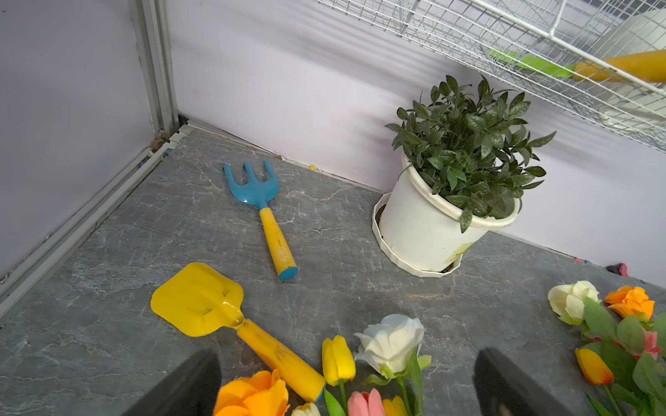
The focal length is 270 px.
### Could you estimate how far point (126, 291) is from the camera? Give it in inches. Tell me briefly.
11.5 in from the camera.

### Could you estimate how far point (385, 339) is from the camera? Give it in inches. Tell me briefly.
10.6 in from the camera.

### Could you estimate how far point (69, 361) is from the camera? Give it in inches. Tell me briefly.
9.6 in from the camera.

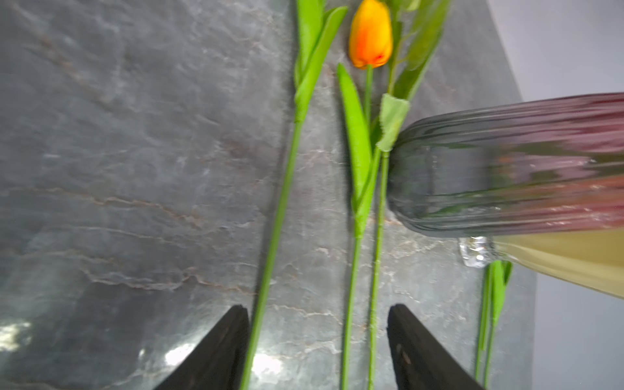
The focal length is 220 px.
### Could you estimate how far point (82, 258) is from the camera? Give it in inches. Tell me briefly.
3.5 in from the camera.

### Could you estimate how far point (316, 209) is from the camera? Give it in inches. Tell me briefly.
6.2 in from the camera.

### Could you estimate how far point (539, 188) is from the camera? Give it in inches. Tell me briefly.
5.2 in from the camera.

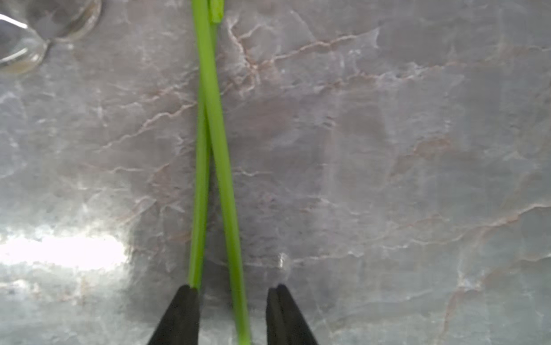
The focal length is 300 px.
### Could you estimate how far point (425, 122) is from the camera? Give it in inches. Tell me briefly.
4.5 in from the camera.

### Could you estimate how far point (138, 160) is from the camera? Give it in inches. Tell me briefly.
3.6 in from the camera.

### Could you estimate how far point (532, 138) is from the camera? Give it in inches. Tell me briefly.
5.0 in from the camera.

